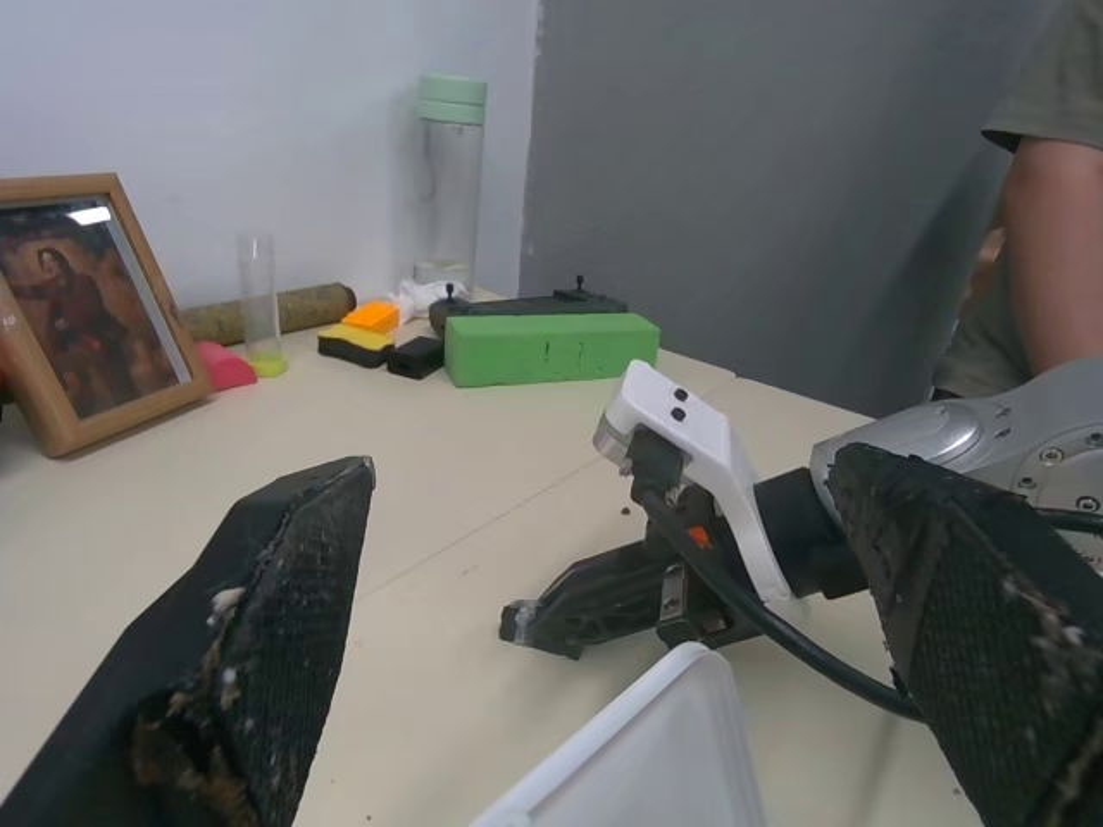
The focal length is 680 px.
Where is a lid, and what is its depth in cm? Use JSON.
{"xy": [450, 99], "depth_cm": 68.2}
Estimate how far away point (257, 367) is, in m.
0.57
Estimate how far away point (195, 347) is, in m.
0.51
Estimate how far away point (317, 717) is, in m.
0.08
